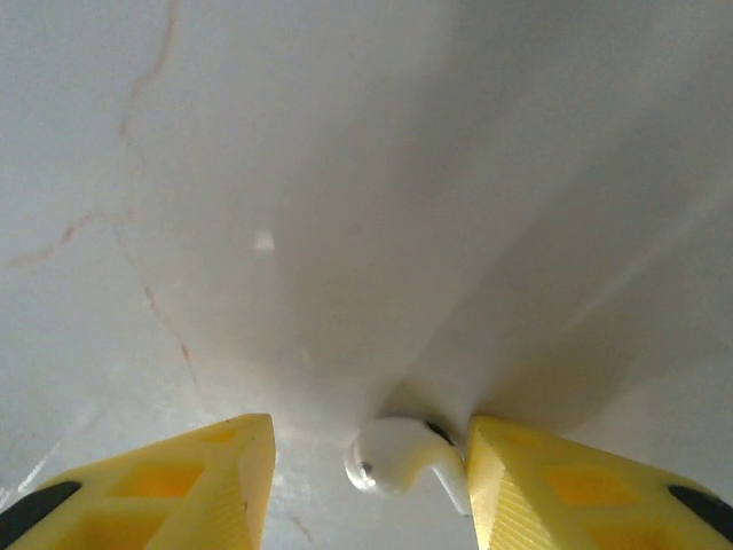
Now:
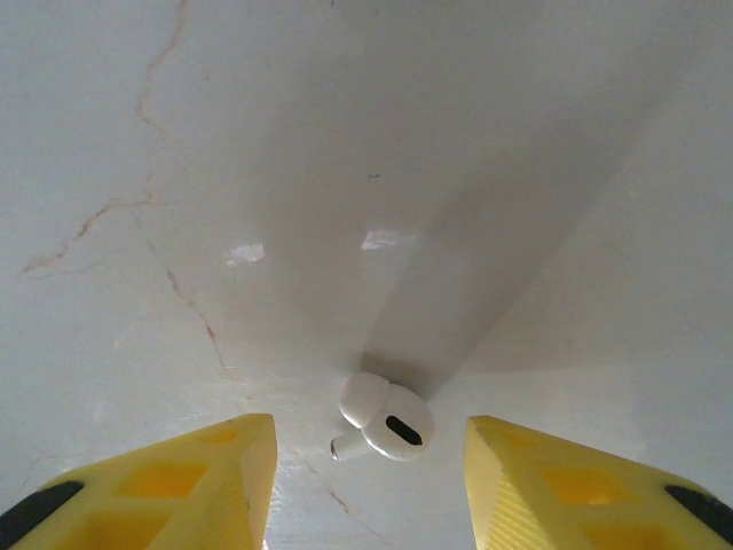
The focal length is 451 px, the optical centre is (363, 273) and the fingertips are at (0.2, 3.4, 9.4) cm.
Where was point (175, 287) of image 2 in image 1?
[152, 302]
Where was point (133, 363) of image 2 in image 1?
[109, 371]
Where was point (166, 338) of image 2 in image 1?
[141, 350]
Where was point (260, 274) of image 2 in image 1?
[243, 299]
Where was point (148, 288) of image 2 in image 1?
[125, 299]
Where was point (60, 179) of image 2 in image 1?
[45, 184]
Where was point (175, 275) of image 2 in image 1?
[152, 291]
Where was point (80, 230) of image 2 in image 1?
[64, 236]
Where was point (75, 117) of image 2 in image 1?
[59, 129]
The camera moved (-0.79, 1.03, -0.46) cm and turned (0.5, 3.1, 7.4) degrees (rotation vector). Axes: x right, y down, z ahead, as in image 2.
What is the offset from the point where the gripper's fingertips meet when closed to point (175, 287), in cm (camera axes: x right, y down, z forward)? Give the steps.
Same point in image 1: (152, 302)
Lens distortion: small
With the camera's turn undone = (152, 302) rotated by (-0.5, -3.1, -7.4) degrees = (127, 336)
Shift in y = 336 − 287 = 49 px
Pixels from centre = 336 − 273 = 63 px
Depth = (focal length × move down − pixels from centre × move ahead) / shift = (451 × 1.03 − 63 × (-0.46)) / 49 = (464.53 − (-28.98)) / 49 = 493.51 / 49 = 10.1 cm
Right of the camera = (x − centre x) × depth / focal length = (175 − 363) × 10.1 / 451 = -4.2 cm
Down from the camera = (y − centre y) × depth / focal length = (287 − 273) × 10.1 / 451 = 0.3 cm
Offset = (right, down, depth) − fingertips = (-4.2, 0.3, 10.1) − (0.2, 3.4, 9.4) = (-4.4, -3.1, 0.7) cm
Between the fingers? no
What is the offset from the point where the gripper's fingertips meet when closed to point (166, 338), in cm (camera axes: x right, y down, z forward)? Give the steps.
Same point in image 1: (141, 350)
Lens distortion: small
With the camera's turn undone = (141, 350) rotated by (-0.5, -3.1, -7.4) degrees = (122, 387)
Shift in y = 387 − 338 = 49 px
Pixels from centre = 387 − 273 = 114 px
Depth = (focal length × move down − pixels from centre × move ahead) / shift = (451 × 1.03 − 114 × (-0.46)) / 49 = (464.53 − (-52.44)) / 49 = 516.97 / 49 = 10.6 cm
Right of the camera = (x − centre x) × depth / focal length = (166 − 363) × 10.6 / 451 = -4.6 cm
Down from the camera = (y − centre y) × depth / focal length = (338 − 273) × 10.6 / 451 = 1.5 cm
Offset = (right, down, depth) − fingertips = (-4.6, 1.5, 10.6) − (0.2, 3.4, 9.4) = (-4.8, -1.9, 1.2) cm
Between the fingers? no
